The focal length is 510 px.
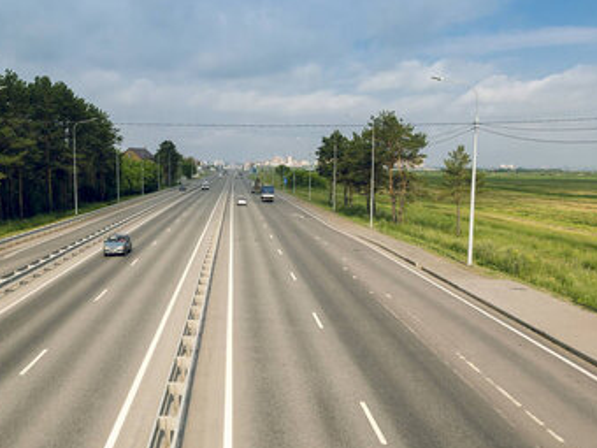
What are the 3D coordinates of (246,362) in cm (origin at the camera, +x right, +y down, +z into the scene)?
(-147, 382, 1384)

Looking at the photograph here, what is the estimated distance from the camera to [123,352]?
1405cm

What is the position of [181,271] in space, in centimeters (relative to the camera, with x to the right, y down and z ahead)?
(-624, 252, 2630)

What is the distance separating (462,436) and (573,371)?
5830 mm

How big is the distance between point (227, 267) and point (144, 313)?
972cm

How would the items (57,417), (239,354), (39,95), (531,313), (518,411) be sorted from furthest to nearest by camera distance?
(39,95) > (531,313) > (239,354) > (518,411) > (57,417)

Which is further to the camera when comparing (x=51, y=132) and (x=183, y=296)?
(x=51, y=132)

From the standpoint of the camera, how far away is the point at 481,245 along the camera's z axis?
141 feet

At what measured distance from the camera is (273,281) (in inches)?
971

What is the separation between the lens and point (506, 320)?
64.5 ft

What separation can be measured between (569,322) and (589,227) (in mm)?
51948

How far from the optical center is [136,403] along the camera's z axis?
10864 millimetres

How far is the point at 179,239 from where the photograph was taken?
38.6 metres

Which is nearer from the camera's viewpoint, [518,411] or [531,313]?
[518,411]

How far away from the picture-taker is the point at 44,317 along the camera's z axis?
1727cm

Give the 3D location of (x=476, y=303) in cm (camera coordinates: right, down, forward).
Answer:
(724, 332, 2227)

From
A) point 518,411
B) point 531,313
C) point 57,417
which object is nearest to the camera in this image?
point 57,417

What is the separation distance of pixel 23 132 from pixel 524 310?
169 feet

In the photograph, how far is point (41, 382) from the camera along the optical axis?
11.7 metres

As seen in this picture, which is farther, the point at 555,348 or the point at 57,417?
the point at 555,348

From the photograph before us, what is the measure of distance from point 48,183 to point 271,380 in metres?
58.5

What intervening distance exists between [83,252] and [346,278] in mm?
17598

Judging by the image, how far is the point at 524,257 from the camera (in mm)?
38296
